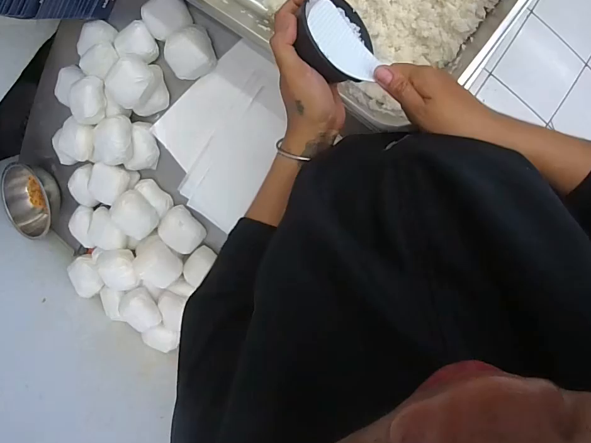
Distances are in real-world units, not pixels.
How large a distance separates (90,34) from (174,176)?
0.30 m

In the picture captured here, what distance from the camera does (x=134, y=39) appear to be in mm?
554

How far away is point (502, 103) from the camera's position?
1226 mm

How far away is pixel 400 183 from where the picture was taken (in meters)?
0.27

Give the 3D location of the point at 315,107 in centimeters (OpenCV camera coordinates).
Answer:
(1.7, -10.0, 33.0)

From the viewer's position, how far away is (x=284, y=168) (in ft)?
1.19

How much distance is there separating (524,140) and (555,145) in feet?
0.12

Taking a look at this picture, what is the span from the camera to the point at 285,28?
0.30 metres

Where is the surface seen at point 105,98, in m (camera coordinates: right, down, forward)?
(-0.326, -0.203, 0.580)

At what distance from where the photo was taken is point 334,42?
1.033 ft

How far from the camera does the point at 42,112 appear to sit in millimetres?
656

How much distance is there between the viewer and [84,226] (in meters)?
0.68

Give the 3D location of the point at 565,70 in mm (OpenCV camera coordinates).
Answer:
(1035, -548, 1124)

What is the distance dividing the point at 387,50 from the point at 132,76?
0.38 meters

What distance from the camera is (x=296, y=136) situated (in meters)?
0.35
